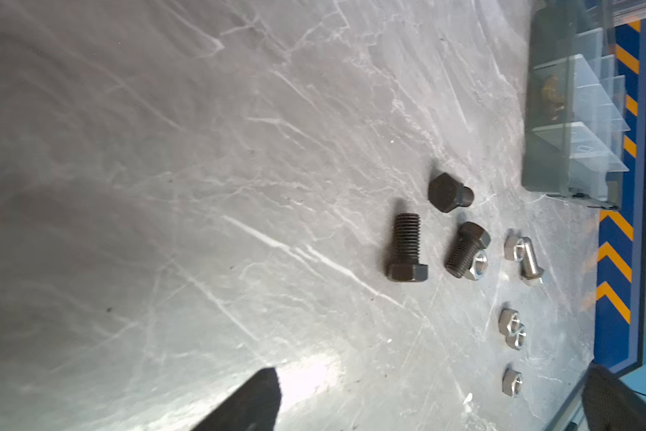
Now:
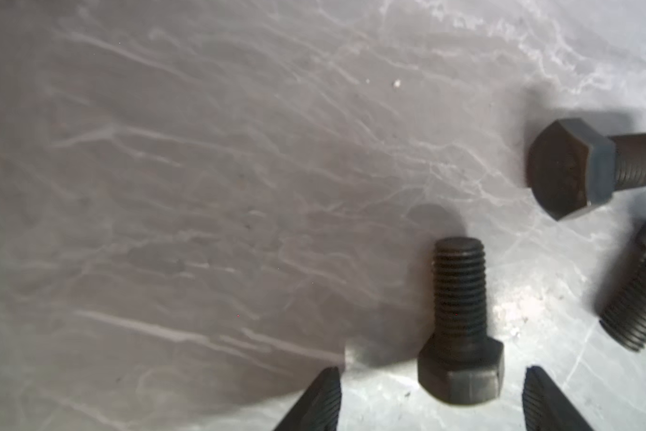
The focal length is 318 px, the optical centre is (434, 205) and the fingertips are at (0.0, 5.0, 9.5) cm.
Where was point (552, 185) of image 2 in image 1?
[442, 196]
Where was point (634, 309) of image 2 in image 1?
[460, 258]
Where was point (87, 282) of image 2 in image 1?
[236, 199]
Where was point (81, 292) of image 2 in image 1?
[230, 204]
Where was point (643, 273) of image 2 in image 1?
[462, 243]
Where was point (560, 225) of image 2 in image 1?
[435, 220]
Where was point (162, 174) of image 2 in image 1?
[294, 149]
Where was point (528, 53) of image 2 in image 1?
[432, 145]
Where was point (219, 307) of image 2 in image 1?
[299, 230]
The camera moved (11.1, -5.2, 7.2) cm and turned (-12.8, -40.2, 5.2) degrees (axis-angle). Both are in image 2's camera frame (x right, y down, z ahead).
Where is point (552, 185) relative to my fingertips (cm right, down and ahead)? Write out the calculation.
In image 1: (442, 196)
Lens distortion: small
Without the rotation = (442, 196) rotated by (12.8, 40.2, -5.2) degrees = (718, 89)
Parallax in x = 718 - 552 = 166 px
Pixels from centre = 718 - 434 = 284 px
Depth = (focal length * move right - pixels from centre * move ahead) / parallax = (318 * 11.1 - 284 * 7.2) / 166 = (3529.8 - 2044.8) / 166 = 1485 / 166 = 8.9 cm
Right of the camera = (x - centre x) * depth / focal length = (552 - 434) * 8.9 / 318 = 3.3 cm
Down from the camera = (y - centre y) * depth / focal length = (185 - 205) * 8.9 / 318 = -0.6 cm
Offset = (right, down, depth) - fingertips = (3.3, -0.6, 8.9) - (0.0, 5.0, 9.5) = (3.3, -5.6, -0.6) cm
Between the fingers? no
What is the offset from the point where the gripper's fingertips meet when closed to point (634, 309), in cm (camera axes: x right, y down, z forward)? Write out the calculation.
In image 1: (460, 258)
Lens distortion: small
Without the rotation = (460, 258) rotated by (12.8, 40.2, -5.2) degrees = (752, 173)
Parallax in y = 173 - 309 = -136 px
Pixels from centre = 173 - 205 = -32 px
Depth = (focal length * move down - pixels from centre * move ahead) / parallax = (318 * (-5.2) - (-32) * 7.2) / (-136) = (-1653.6 - (-230.4)) / (-136) = -1423.2 / (-136) = 10.5 cm
Right of the camera ~ 6.7 cm
Down from the camera ~ 3.2 cm
Offset = (right, down, depth) - fingertips = (6.7, 3.2, 10.5) - (0.0, 5.0, 9.5) = (6.7, -1.8, 1.0) cm
Between the fingers? no
